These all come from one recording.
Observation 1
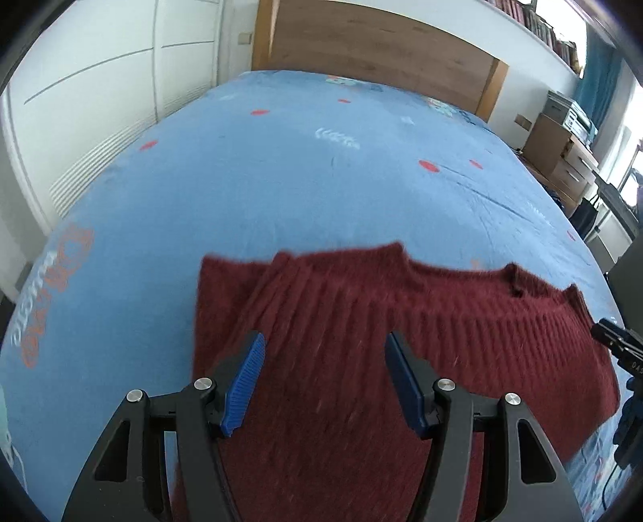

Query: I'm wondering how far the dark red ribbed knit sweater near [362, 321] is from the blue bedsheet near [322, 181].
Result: ~224 mm.
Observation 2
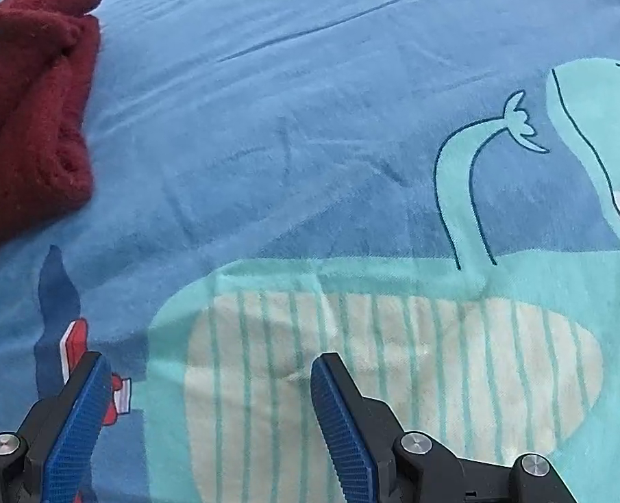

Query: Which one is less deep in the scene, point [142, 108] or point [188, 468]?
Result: Point [188, 468].
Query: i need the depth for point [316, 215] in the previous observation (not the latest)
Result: ~282 mm.
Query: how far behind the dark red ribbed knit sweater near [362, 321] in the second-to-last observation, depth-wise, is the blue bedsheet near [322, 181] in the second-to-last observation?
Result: ~154 mm.
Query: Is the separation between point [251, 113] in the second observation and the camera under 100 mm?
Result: No.
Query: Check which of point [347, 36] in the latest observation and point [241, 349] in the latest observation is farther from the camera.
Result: Point [347, 36] in the latest observation.
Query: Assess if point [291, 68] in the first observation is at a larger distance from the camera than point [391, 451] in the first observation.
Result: Yes.
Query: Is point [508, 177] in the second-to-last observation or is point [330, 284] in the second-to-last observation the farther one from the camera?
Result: Point [508, 177] in the second-to-last observation.
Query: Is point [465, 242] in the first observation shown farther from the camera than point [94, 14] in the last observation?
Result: No.
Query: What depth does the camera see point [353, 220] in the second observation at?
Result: ~147 mm.
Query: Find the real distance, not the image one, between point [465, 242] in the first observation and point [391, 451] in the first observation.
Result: ~280 mm.
